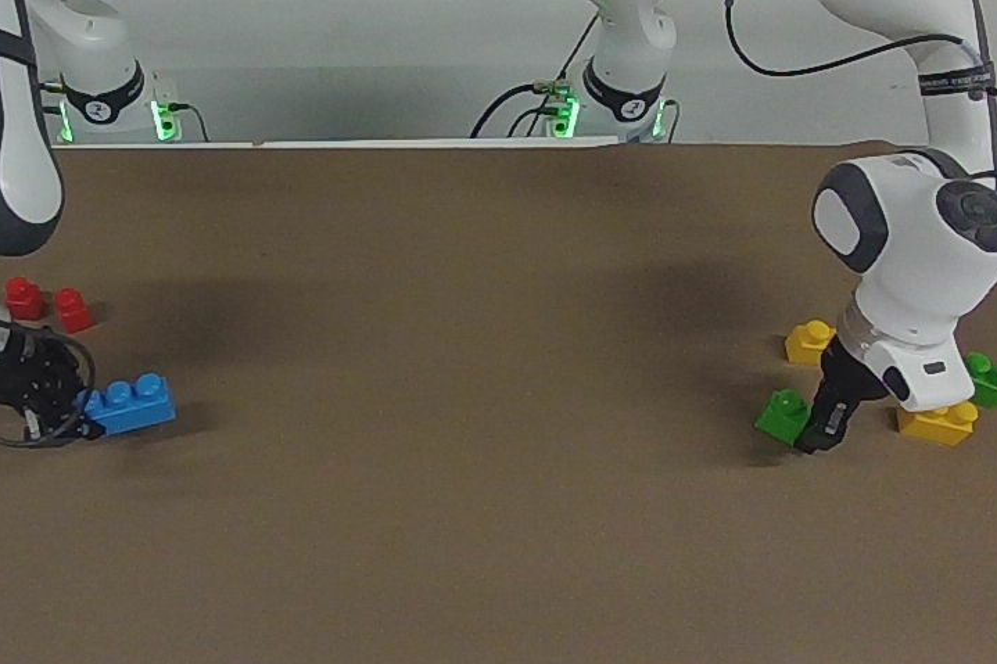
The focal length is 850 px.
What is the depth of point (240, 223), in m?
1.15
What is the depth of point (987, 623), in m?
0.86
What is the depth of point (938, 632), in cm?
85.5
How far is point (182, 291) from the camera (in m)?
1.08
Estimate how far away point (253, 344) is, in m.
1.04
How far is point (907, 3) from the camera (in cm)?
76.0
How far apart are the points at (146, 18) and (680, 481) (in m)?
1.42
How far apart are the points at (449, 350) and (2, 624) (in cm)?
56.7
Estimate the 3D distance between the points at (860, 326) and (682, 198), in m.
0.42
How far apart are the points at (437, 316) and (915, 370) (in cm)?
51.1
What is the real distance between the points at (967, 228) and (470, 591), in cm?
55.3
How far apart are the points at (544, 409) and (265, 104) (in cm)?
124.4
